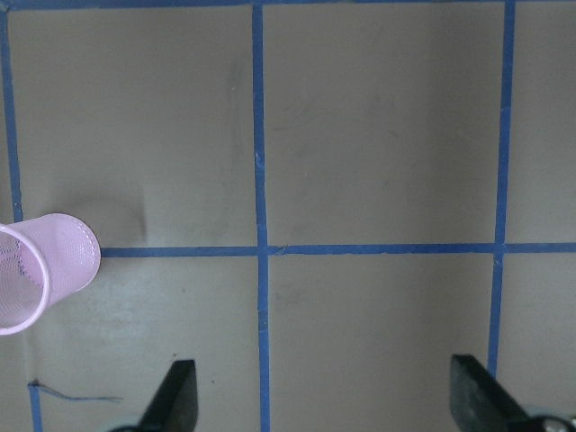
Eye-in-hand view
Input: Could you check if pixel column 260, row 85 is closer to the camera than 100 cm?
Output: Yes.
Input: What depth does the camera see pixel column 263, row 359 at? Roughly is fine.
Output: Somewhere near 44 cm.
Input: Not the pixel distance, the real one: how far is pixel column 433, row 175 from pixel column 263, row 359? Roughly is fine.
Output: Looks like 25 cm.
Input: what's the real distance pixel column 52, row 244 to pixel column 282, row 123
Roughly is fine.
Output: 23 cm or so.
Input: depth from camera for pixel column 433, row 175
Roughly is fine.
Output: Pixel column 433, row 175 sits about 41 cm away.
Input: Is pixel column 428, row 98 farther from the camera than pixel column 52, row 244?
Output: Yes.
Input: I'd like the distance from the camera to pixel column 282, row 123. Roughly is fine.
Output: Roughly 40 cm.
